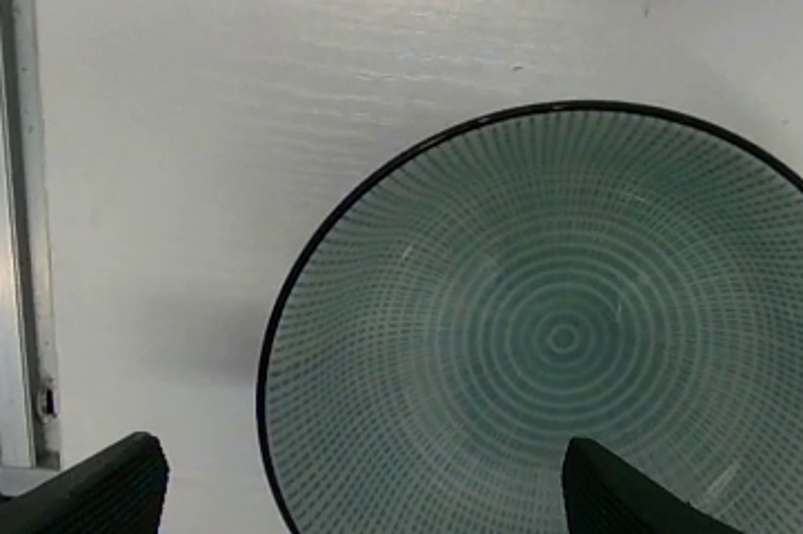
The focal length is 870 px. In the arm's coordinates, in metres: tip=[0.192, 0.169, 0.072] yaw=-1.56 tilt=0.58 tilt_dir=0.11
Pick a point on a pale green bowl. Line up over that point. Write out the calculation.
Pale green bowl: at (603, 270)
Where the gripper would land: (382, 377)
Error right in the picture: about 0.048 m
Error up in the picture: about 0.022 m
Picture right, in the arm's axes = (cos(yaw), sin(yaw)) = (cos(-1.56), sin(-1.56)) = (0.011, -1.000)
Picture up, in the arm's axes = (-sin(yaw), cos(yaw)) = (1.000, 0.011)
Move = error right * picture right + error up * picture up = 0.048 * (0.011, -1.000) + 0.022 * (1.000, 0.011) = (0.023, -0.048) m
Goal = tip + move = (0.192, 0.169) + (0.023, -0.048) = (0.215, 0.121) m
Distance to move = sqrt(0.023^2 + (-0.048)^2) = 0.053 m
Lined up already (within 0.02 m)? 0.053 >= 0.02, so no
